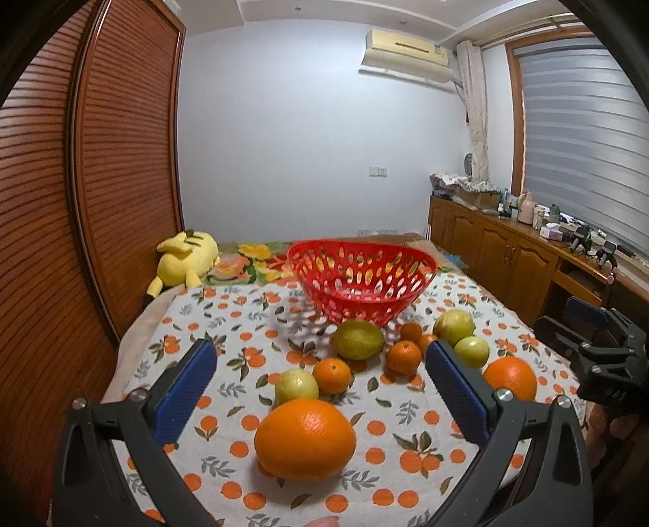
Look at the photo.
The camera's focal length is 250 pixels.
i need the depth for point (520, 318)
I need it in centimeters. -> 123
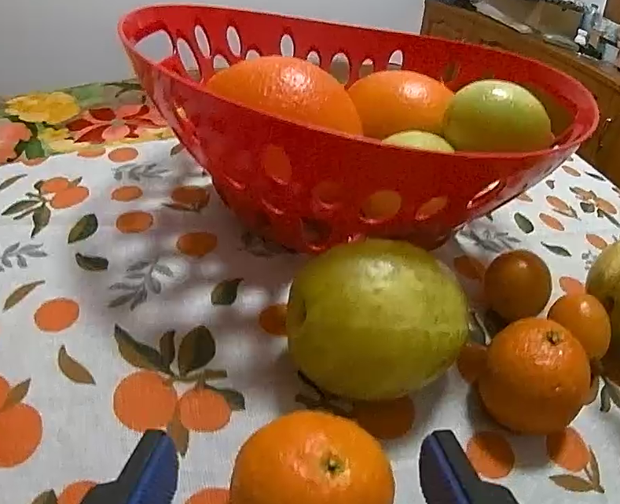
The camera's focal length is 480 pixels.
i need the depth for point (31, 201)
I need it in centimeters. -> 26
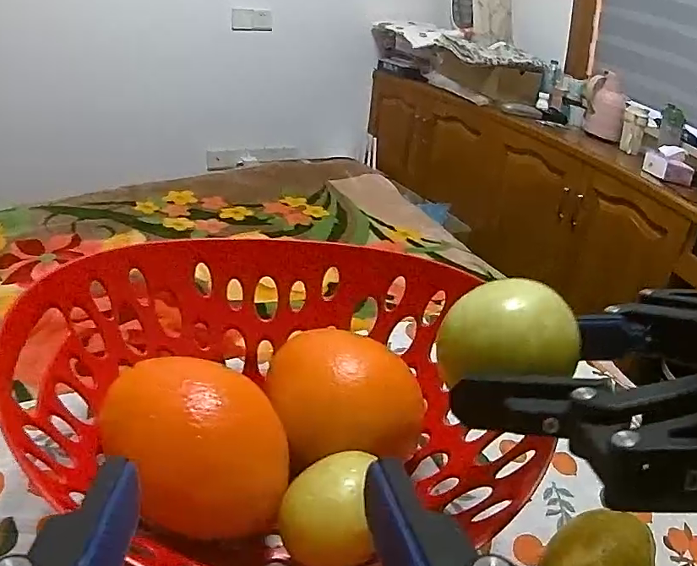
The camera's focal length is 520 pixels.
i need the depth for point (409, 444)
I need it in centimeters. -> 25
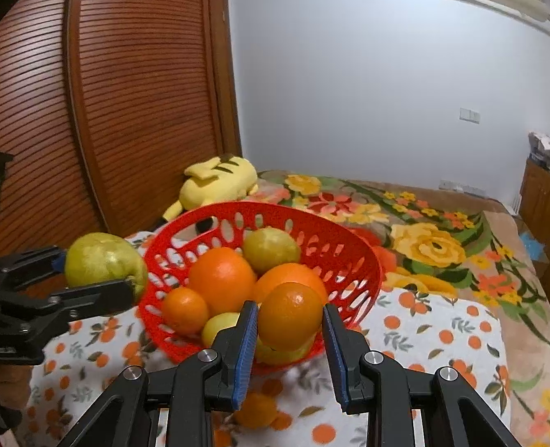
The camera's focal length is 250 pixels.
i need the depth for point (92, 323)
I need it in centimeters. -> 28
